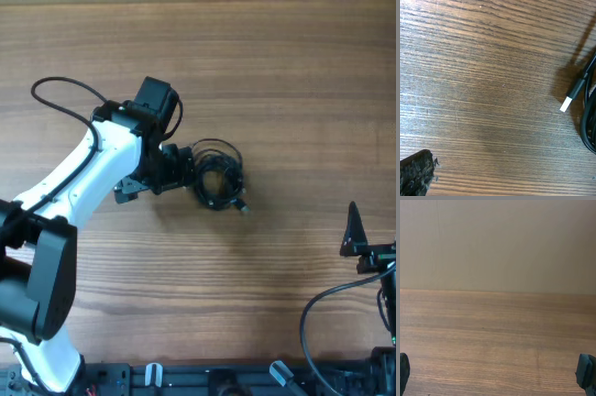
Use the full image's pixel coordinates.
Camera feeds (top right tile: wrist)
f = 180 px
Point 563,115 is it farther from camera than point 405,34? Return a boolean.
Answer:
true
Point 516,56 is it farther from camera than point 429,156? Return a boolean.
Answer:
true
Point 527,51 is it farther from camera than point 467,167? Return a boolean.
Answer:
false
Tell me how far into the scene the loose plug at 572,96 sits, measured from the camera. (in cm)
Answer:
13 cm
